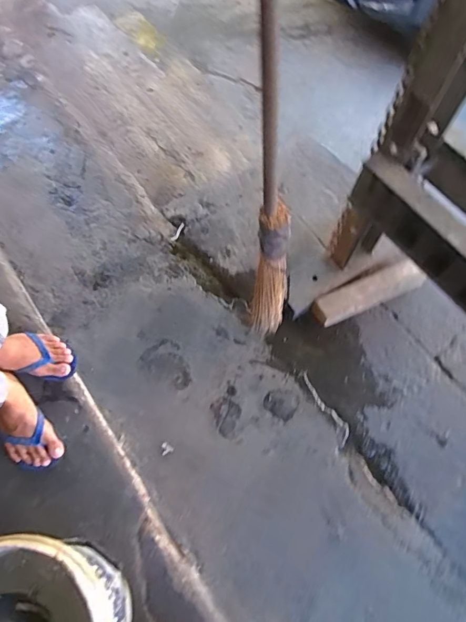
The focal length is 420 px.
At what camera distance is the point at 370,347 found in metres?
1.29

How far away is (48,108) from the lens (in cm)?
167.8

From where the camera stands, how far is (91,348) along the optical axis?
50.02 inches

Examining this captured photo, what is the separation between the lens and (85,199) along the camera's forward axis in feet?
4.91

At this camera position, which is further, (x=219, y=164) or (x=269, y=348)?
(x=219, y=164)

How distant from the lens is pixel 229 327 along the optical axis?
4.248 feet

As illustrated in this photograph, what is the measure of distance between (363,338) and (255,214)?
545 mm

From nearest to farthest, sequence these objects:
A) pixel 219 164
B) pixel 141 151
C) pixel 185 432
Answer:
pixel 185 432 → pixel 141 151 → pixel 219 164

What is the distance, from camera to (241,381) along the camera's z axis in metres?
1.23

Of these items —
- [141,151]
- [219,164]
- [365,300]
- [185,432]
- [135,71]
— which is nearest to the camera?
[185,432]

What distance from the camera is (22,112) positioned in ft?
5.52

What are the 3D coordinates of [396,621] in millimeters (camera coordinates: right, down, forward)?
(394, 747, 1015)

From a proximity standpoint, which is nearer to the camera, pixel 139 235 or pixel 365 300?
pixel 365 300

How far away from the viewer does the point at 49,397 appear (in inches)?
38.42

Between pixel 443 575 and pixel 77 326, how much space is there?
3.939 feet

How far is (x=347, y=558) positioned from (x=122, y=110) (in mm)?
1952

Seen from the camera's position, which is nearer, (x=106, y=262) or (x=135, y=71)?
(x=106, y=262)

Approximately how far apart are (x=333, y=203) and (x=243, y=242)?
1.174 ft

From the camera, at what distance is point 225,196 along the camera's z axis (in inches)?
59.17

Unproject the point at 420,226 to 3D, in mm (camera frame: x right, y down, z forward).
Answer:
(389, -175, 874)

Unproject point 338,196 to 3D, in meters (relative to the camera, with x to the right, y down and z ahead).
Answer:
(0.374, -0.406, 1.493)

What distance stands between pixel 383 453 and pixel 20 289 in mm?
1084

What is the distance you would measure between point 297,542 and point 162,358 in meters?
0.61
